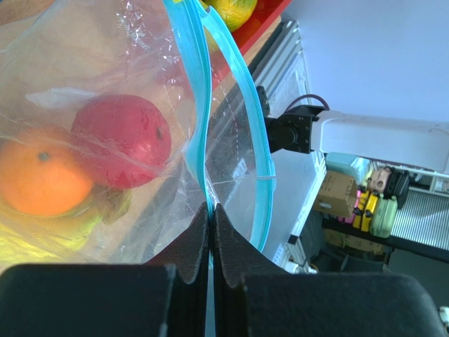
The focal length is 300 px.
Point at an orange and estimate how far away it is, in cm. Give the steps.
Pixel: (43, 184)
Opposite edges: (19, 133), (59, 214)
Size in the image = √((59 − 19)² + (214 − 133)²) = 90 px
Actual size ≈ 7.6 cm
Depth = focal length × actual size / size in the image = 300 × 7.6 / 90 = 25.3 cm
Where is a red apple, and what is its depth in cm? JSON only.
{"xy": [120, 128], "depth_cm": 27.9}
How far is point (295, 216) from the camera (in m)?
0.931
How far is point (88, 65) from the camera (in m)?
0.293
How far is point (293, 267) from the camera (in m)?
0.954
